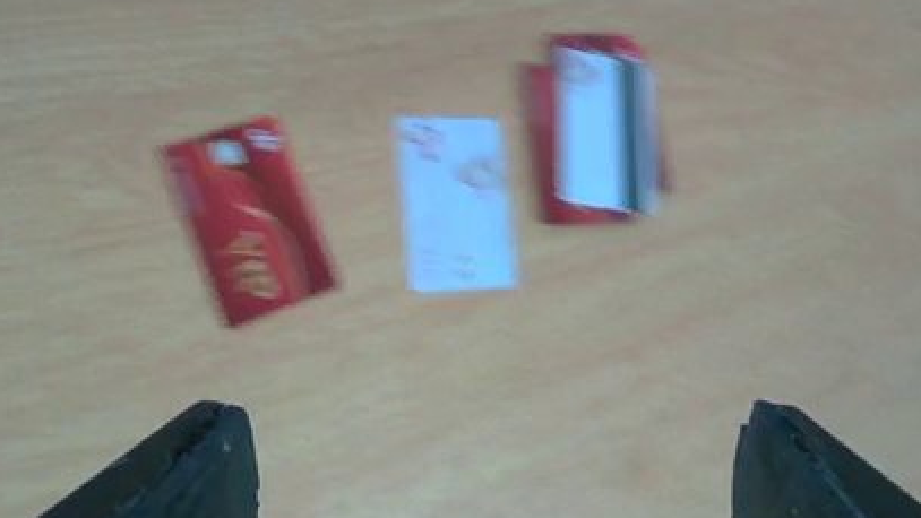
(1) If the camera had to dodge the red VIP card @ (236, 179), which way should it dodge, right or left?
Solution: right
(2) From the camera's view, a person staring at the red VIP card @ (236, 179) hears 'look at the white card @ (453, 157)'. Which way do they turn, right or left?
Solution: right
